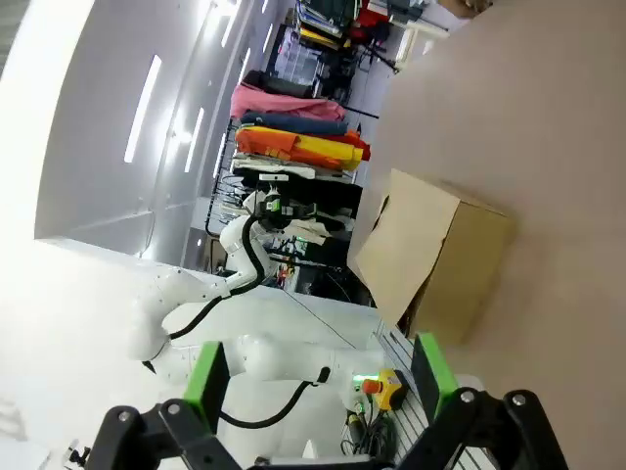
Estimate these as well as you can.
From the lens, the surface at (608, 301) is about 22 cm away.
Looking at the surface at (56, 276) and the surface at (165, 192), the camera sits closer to the surface at (56, 276).
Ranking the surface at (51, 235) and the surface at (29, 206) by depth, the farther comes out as the surface at (51, 235).
